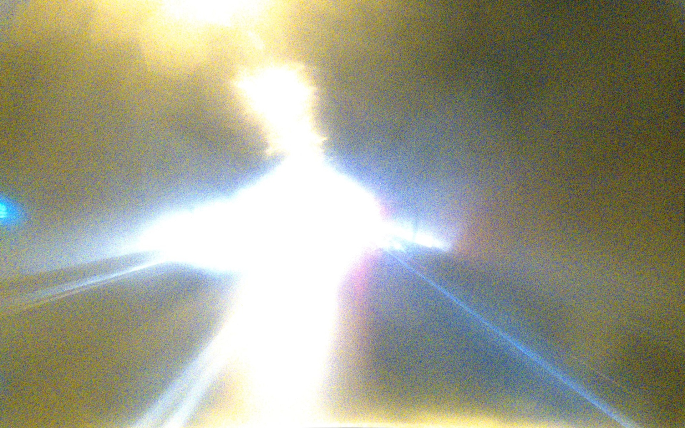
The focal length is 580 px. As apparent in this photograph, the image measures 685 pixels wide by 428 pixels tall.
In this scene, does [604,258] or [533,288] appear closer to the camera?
[604,258]

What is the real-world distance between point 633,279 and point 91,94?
1278 cm

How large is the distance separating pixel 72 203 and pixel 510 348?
38.4ft

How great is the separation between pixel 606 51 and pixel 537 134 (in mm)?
3208

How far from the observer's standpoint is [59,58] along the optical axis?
1233 cm

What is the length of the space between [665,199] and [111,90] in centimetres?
1328

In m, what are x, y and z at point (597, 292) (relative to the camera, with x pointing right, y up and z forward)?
(3.61, -1.13, 8.35)

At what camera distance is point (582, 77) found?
892 centimetres

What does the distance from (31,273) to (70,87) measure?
165 inches

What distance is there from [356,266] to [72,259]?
15373 mm

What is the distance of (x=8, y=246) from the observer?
11557mm

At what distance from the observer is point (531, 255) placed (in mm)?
11227

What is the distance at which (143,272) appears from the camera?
1445cm

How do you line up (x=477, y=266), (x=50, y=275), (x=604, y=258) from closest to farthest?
(x=604, y=258) → (x=50, y=275) → (x=477, y=266)

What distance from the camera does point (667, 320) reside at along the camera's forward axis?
21.2ft

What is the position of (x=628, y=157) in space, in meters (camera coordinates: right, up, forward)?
(3.74, 0.68, 7.67)

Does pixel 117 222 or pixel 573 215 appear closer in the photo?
pixel 573 215

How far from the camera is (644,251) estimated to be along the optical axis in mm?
7285

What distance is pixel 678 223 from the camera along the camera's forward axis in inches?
264

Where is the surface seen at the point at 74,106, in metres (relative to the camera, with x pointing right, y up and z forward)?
(-6.59, 2.38, 13.88)

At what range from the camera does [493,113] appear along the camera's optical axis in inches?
529

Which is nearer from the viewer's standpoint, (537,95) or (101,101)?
(537,95)

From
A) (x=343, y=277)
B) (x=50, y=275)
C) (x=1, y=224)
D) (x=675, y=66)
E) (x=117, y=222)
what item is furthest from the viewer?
(x=343, y=277)
